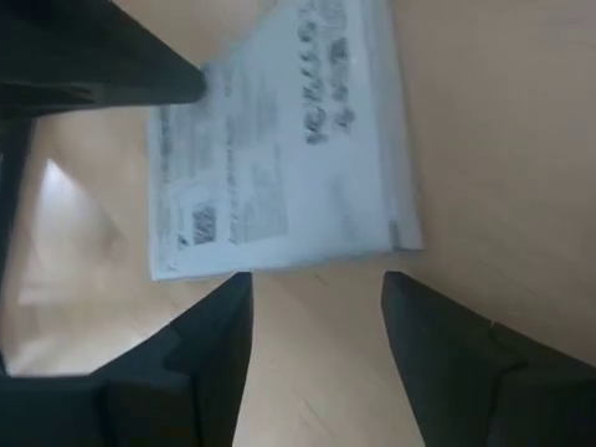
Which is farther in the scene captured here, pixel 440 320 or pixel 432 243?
pixel 432 243

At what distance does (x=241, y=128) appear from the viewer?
13.5cm

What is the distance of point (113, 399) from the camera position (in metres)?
0.033

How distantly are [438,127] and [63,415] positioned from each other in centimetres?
10.1

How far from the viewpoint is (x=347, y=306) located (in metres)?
0.122

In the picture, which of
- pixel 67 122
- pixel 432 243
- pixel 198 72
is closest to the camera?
pixel 432 243

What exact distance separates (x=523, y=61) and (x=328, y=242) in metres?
0.063

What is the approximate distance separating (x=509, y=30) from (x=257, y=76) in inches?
2.88

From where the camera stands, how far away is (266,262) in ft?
0.407

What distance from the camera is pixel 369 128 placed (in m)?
0.107

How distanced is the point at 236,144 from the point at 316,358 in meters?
0.075

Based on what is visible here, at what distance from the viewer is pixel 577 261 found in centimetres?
8.4

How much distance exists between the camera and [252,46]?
5.36 inches

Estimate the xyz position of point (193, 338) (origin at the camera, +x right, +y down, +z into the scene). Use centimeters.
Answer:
(-1.7, 1.9, 6.5)

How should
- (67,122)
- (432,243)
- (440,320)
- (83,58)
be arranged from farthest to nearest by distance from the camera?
1. (67,122)
2. (83,58)
3. (432,243)
4. (440,320)

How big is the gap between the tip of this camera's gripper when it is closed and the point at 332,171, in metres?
0.033

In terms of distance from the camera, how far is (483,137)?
0.323ft

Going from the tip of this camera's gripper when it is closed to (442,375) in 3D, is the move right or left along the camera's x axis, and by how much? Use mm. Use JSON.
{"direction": "right", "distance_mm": 20}

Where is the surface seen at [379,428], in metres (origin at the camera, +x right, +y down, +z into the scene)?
(0.022, 0.057, 0.112)

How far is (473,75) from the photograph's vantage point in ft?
0.332

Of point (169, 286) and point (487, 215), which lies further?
point (169, 286)

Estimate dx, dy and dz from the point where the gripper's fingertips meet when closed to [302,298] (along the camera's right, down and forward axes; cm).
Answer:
(-0.7, 0.6, 2.5)

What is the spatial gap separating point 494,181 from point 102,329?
9.10 inches

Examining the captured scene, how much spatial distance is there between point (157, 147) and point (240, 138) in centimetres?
5.6

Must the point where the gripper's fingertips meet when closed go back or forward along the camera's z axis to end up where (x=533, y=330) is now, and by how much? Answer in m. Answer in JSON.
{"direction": "back", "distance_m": 0.021}

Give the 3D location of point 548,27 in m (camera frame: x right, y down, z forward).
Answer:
(0.056, -0.044, 0.091)

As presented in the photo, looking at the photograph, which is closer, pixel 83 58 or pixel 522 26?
pixel 522 26
